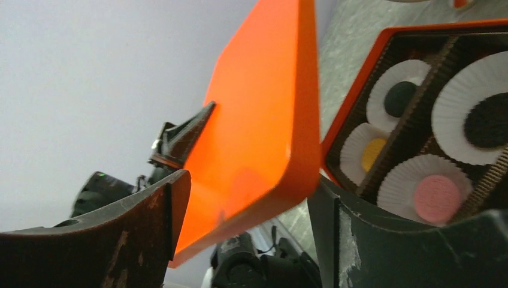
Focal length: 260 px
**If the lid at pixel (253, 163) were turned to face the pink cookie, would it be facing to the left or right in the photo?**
Right

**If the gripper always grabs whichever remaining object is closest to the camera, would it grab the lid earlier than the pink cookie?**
Yes

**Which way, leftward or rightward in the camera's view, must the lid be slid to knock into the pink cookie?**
Rightward

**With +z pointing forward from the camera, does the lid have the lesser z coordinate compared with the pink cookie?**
Yes

